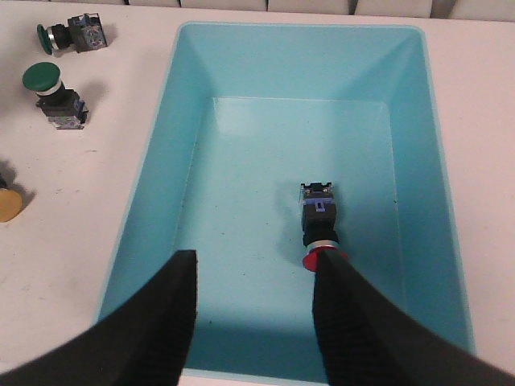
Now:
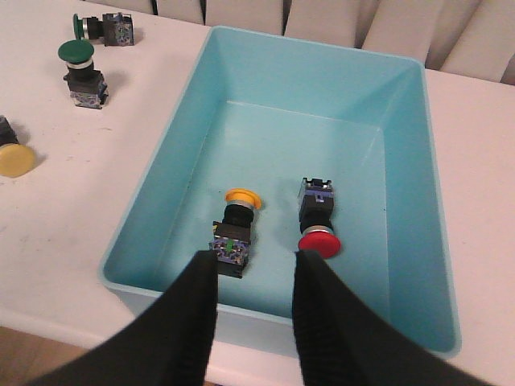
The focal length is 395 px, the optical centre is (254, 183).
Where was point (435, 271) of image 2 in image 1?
[451, 295]
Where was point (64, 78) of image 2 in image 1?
[37, 105]
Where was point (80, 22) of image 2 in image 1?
[46, 32]
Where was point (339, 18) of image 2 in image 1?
out of view
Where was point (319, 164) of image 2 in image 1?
[320, 158]
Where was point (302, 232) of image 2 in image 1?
[306, 246]
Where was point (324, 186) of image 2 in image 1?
[324, 191]
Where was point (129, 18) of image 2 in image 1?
[97, 19]
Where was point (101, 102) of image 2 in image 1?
[82, 121]
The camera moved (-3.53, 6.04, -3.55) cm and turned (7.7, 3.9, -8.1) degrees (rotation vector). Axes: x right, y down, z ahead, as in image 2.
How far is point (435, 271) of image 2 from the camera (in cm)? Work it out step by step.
Match in image 1: (451, 295)
Lens distortion: small
Corrected for the turn = (451, 295) rotated by (-7.7, -3.9, 8.1) degrees = (406, 376)
Parallax in y = 376 - 271 = 105 px
Pixels from centre = 376 - 183 = 193 px
Depth = (focal length * move down - pixels from centre * move ahead) / parallax = (395 * 6.04 - 193 * (-3.55)) / 105 = (2385.8 - (-685.15)) / 105 = 3070.95 / 105 = 29.2 cm
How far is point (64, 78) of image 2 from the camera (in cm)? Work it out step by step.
Match in image 1: (37, 105)
Lens distortion: small
Corrected for the turn = (37, 105) rotated by (-7.7, -3.9, 8.1) degrees = (16, 125)
Parallax in x = 16 - 64 = -48 px
Pixels from centre = 16 - 254 = -238 px
Depth = (focal length * move right - pixels from centre * move ahead) / parallax = (395 * (-3.53) - (-238) * (-3.55)) / (-48) = (-1394.35 - 844.9) / (-48) = -2239.25 / (-48) = 46.7 cm
